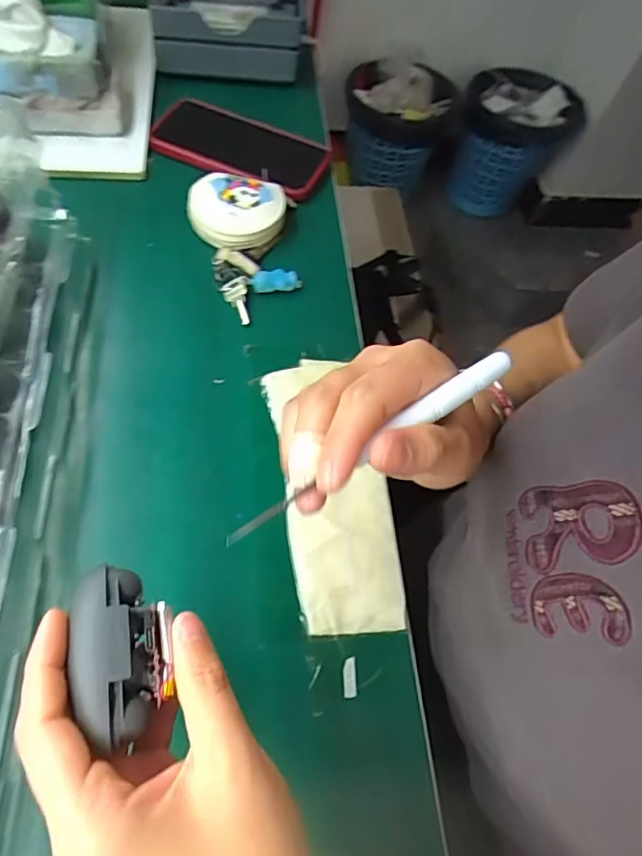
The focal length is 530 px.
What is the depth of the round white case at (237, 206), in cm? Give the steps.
Opposite edges: (186, 211), (286, 211)
Real size: about 8.8 cm
Size in pixels = 286 - 186 = 100 px
Distance from the camera = focal length * real size / size in pixels = 530 * 8.8 / 100 = 46.6 cm
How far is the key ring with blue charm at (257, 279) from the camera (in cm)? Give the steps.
Opposite edges: (213, 257), (302, 286)
Real size: about 7.7 cm
Size in pixels = sqrt((302 - 213)^2 + (286 - 257)^2) = 94 px
Distance from the camera = focal length * real size / size in pixels = 530 * 7.7 / 94 = 43.4 cm
